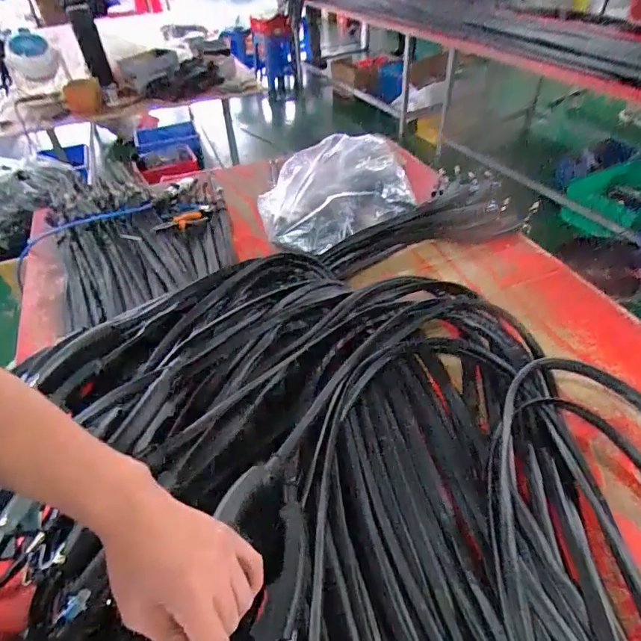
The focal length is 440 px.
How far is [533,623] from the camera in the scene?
528mm

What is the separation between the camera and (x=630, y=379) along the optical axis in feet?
2.70

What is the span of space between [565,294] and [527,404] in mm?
385

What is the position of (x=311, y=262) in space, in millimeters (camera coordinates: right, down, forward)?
(-20, -127, 962)

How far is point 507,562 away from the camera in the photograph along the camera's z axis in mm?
574

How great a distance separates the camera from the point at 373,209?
44.94 inches

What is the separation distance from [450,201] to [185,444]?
90.6 cm

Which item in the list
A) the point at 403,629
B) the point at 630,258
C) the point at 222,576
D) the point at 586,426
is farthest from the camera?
the point at 630,258

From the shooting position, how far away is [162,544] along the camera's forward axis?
342 millimetres

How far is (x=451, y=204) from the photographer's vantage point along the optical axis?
114.6 centimetres

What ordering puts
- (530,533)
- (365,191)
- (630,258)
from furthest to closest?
1. (630,258)
2. (365,191)
3. (530,533)

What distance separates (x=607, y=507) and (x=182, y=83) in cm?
249.5

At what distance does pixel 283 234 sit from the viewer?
1120 mm

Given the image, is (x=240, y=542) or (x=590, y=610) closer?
(x=240, y=542)

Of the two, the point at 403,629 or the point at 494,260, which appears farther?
the point at 494,260

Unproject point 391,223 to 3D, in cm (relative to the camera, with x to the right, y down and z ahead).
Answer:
(18.5, -25.0, 113.8)

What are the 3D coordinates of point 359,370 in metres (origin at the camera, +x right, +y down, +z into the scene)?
(0.068, 0.088, 0.767)

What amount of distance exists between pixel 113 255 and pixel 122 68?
5.800ft

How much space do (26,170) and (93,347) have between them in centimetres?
109.2

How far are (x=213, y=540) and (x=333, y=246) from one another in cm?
81.8

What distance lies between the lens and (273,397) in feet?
2.35

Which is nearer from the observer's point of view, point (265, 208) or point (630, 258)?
point (265, 208)

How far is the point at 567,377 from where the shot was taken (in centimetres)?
80.5
